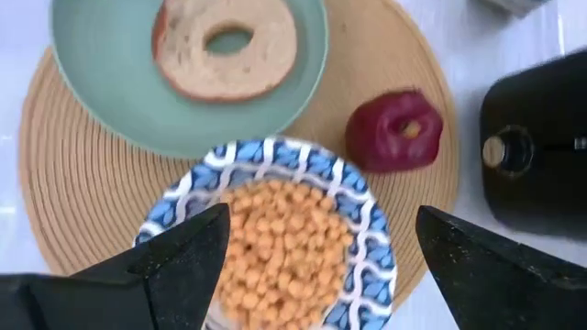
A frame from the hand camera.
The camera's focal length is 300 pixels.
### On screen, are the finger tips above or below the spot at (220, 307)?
Above

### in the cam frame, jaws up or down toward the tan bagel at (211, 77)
Up

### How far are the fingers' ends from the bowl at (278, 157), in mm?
116 mm

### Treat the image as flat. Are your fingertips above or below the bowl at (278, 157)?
Below

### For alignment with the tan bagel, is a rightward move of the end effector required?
Nope

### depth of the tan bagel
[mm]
225 mm

